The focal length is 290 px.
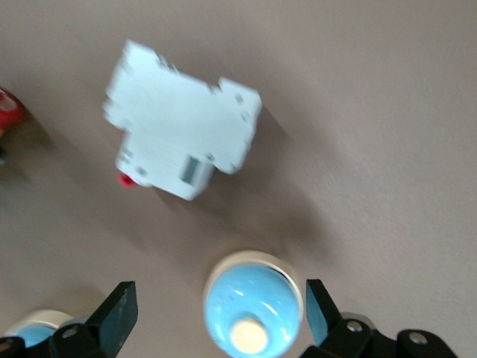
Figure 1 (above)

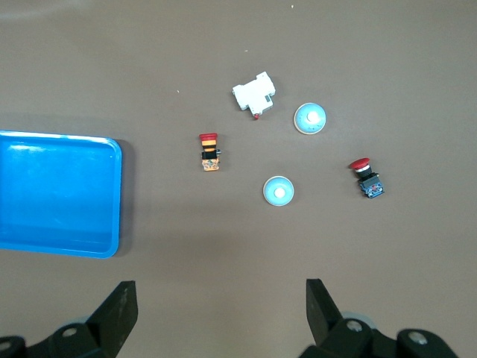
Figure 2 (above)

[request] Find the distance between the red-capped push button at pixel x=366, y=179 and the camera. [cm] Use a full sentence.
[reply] In this image, the depth of the red-capped push button at pixel x=366, y=179 is roughly 57.6cm.
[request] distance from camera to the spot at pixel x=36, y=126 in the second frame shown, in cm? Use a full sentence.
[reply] Looking through the camera, the spot at pixel x=36, y=126 in the second frame shown is about 64.6cm away.
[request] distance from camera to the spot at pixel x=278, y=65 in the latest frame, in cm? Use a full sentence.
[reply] From the lens, the spot at pixel x=278, y=65 in the latest frame is about 59.8cm away.
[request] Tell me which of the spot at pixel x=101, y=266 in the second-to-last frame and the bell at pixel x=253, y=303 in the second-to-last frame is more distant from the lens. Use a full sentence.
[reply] For the spot at pixel x=101, y=266 in the second-to-last frame versus the bell at pixel x=253, y=303 in the second-to-last frame, the deeper object is the spot at pixel x=101, y=266 in the second-to-last frame.
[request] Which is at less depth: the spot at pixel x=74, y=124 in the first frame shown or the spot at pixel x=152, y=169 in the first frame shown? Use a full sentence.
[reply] Of the spot at pixel x=74, y=124 in the first frame shown and the spot at pixel x=152, y=169 in the first frame shown, nearest the camera position is the spot at pixel x=152, y=169 in the first frame shown.
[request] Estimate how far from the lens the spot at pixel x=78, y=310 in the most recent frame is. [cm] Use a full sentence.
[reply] By my estimate, the spot at pixel x=78, y=310 in the most recent frame is 67.2cm from the camera.
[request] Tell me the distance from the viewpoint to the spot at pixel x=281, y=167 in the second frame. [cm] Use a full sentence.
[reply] The spot at pixel x=281, y=167 in the second frame lies at roughly 61.4cm from the camera.
